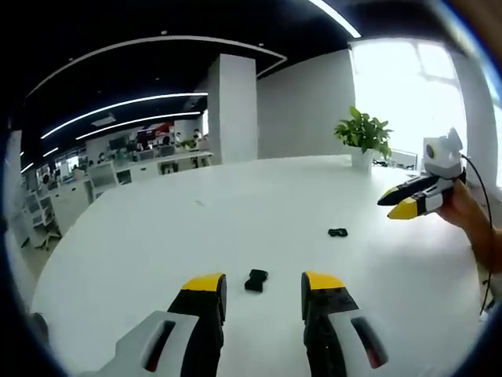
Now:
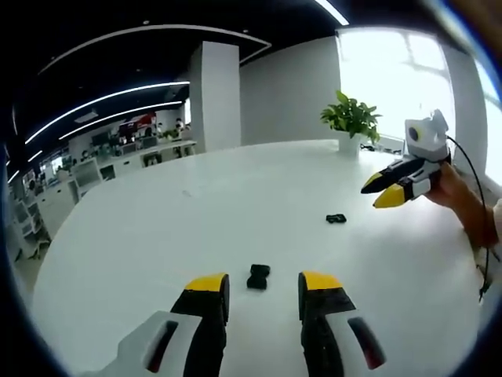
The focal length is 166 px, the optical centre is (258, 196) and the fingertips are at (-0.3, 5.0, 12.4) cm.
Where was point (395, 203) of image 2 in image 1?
[409, 216]
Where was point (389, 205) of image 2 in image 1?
[403, 217]
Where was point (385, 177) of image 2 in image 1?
[401, 192]
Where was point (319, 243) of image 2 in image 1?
[322, 253]
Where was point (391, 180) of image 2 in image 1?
[406, 194]
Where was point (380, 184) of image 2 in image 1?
[395, 197]
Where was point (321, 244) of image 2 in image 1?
[324, 255]
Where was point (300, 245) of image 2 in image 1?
[302, 254]
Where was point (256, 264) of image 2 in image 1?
[256, 270]
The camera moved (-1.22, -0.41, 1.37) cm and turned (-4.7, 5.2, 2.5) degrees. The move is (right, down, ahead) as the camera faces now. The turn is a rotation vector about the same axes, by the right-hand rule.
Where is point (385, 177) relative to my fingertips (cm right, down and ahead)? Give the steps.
Same point in image 1: (401, 192)
Lens distortion: too large to triangulate
Estimated depth ~ 21.6 cm
Right of the camera ~ 21.3 cm
Down from the camera ~ -3.1 cm
From the fingertips = (right, down, depth) - fingertips = (21.3, -3.1, 21.6) - (-0.3, 5.0, 12.4) = (21.6, -8.1, 9.2) cm
Between the fingers? no
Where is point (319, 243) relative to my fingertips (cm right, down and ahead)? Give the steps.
Same point in image 1: (322, 253)
Lens distortion: too large to triangulate
Estimated depth ~ 20.1 cm
Right of the camera ~ 8.1 cm
Down from the camera ~ 6.1 cm
From the fingertips = (right, down, depth) - fingertips = (8.1, 6.1, 20.1) - (-0.3, 5.0, 12.4) = (8.4, 1.1, 7.7) cm
Between the fingers? no
